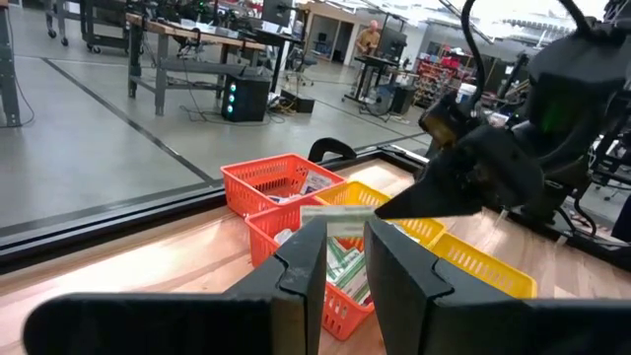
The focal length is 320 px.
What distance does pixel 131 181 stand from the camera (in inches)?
68.78

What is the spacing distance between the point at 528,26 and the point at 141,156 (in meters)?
3.91

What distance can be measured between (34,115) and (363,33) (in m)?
3.36

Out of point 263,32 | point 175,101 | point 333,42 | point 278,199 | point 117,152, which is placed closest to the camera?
point 278,199

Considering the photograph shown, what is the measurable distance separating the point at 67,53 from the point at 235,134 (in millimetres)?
2614

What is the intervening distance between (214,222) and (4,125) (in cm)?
250.5

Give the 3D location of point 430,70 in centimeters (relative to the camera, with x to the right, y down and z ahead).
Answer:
(135.4, -131.3, 383.4)

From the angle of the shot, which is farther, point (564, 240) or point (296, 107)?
point (296, 107)

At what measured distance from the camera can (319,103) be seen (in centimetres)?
412.6

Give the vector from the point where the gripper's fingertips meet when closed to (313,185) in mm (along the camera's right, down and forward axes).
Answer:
(-18, -9, 400)

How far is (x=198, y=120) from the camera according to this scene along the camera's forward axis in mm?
2830

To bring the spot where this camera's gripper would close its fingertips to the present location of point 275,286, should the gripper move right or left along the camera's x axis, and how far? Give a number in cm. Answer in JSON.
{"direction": "left", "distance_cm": 1.8}

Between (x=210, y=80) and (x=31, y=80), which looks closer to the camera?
(x=31, y=80)

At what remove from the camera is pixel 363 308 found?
273 mm

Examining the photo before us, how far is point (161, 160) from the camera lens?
2.04m

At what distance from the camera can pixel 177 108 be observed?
117.60 inches

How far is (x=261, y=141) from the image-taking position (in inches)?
105.77

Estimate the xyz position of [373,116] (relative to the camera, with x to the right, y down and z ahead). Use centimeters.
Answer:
(68.2, -77.5, 396.0)

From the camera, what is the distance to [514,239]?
54.4 centimetres

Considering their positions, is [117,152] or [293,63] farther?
[293,63]

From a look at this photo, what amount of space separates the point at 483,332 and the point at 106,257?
1.192 ft

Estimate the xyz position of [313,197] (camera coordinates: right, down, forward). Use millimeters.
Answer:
(-6, 23, 412)

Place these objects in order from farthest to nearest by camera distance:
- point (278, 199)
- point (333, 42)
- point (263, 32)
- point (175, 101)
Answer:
point (333, 42) → point (175, 101) → point (263, 32) → point (278, 199)

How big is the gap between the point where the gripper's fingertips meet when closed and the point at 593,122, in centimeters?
26.7

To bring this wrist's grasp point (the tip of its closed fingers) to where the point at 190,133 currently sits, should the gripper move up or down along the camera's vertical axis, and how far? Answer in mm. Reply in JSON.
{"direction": "up", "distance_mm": 384}

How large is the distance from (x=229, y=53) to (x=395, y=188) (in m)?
3.12

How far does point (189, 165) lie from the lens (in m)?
2.05
